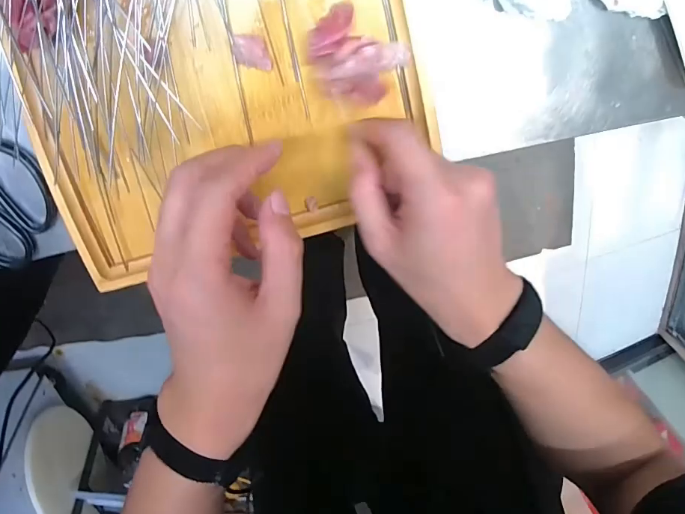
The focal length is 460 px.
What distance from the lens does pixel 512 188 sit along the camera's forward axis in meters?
1.19

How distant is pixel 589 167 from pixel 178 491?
1.36m

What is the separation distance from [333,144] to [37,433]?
120.8 centimetres

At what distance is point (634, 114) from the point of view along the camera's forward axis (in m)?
0.33

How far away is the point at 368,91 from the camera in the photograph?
0.849ft

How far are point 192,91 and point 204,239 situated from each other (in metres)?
0.12

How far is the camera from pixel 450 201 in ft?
0.75

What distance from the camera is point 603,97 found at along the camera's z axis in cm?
31.8

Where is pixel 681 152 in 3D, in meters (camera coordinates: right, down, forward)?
(1.206, -0.335, 1.278)

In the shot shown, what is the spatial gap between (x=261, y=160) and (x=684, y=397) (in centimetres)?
203.9

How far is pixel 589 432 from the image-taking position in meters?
0.27

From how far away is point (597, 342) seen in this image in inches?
63.88

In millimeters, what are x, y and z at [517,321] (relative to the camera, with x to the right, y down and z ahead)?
(120, 47, 300)

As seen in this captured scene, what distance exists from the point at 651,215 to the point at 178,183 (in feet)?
5.48

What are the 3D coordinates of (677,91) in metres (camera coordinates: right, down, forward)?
(0.308, -0.142, 0.319)

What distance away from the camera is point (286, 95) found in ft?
0.88

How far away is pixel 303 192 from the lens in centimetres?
29.9
